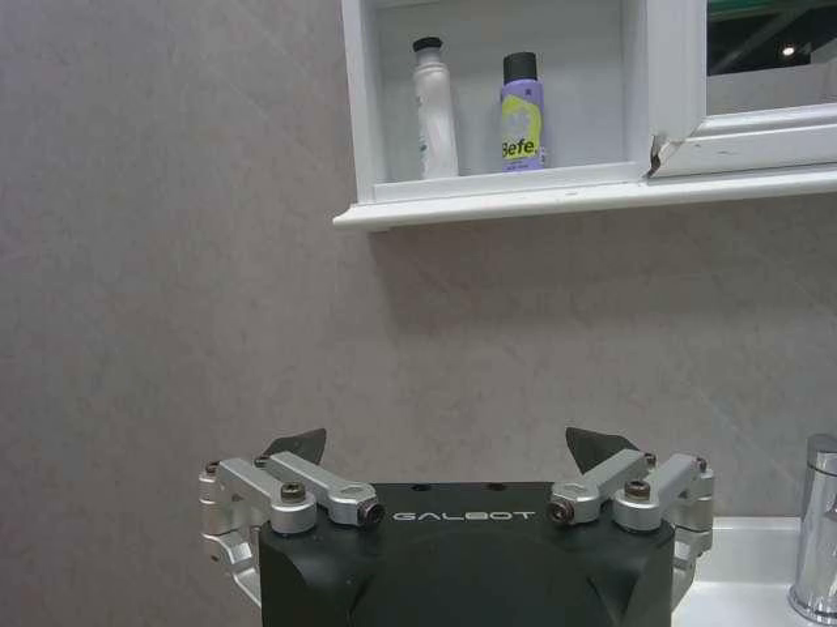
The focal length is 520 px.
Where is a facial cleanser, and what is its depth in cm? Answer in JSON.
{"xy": [432, 109], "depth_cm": 52.8}
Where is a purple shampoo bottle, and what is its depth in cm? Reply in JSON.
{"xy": [523, 114], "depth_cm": 51.2}
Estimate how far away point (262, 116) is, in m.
0.62
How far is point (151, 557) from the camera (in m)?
0.73
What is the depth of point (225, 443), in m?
0.69
